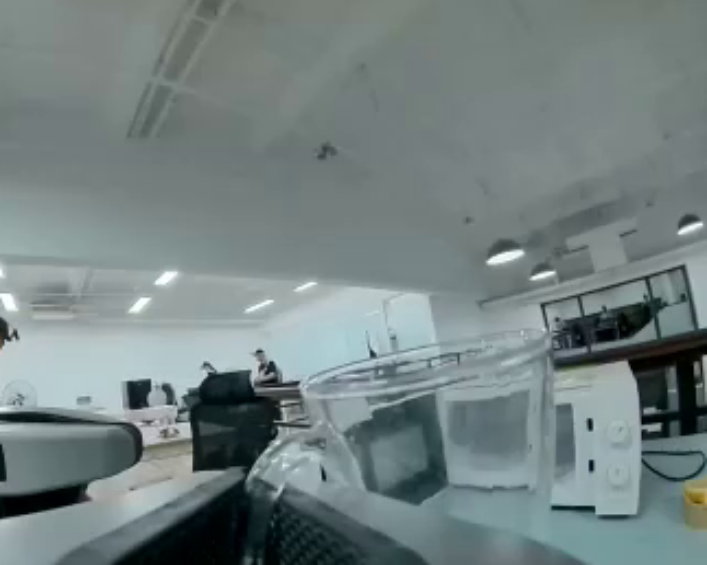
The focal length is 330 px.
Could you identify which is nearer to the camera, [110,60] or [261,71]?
[110,60]

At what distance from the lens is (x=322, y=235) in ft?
12.915

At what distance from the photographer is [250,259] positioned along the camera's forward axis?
3.213 meters

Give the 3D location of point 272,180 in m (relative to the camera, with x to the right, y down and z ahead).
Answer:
(-0.855, -1.135, 3.506)

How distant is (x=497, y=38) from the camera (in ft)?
8.959

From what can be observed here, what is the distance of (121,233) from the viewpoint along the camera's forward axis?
2.325 m

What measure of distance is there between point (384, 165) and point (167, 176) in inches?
106.78

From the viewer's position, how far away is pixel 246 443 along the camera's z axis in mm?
1487

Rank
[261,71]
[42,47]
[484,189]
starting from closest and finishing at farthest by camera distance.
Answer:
[42,47] → [261,71] → [484,189]

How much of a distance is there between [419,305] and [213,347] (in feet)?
13.540

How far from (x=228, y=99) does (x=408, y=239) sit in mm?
3323

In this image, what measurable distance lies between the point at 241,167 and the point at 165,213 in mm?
999

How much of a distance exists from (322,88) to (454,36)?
127.2 centimetres

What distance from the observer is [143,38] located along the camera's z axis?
171.2cm

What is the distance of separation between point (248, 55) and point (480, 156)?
3.367m

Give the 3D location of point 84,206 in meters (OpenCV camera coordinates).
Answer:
(-2.162, -0.673, 2.113)

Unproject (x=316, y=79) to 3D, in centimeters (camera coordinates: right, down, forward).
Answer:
(-25.8, -182.8, 276.3)

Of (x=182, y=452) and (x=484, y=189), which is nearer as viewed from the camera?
(x=182, y=452)

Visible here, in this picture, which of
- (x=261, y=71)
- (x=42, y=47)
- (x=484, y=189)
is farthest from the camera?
(x=484, y=189)

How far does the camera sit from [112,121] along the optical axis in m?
2.224

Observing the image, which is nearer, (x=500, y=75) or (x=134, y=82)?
(x=134, y=82)

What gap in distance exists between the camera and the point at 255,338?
6.735m

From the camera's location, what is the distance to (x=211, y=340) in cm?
626.8
